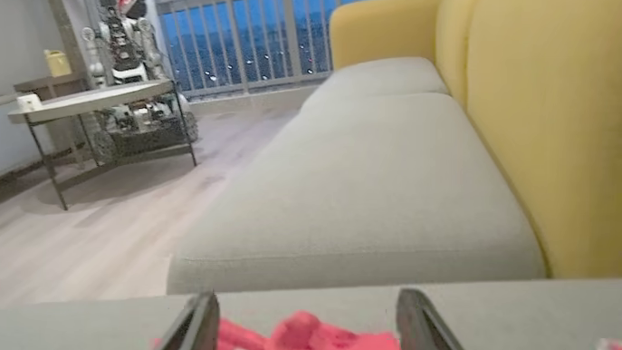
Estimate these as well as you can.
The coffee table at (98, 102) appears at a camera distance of 1.88 meters.
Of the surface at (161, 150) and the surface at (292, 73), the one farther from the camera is the surface at (292, 73).
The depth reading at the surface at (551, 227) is 0.56 meters.
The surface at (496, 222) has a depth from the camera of 0.60 meters.
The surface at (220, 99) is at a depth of 3.54 meters.
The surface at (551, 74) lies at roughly 0.58 meters from the camera.
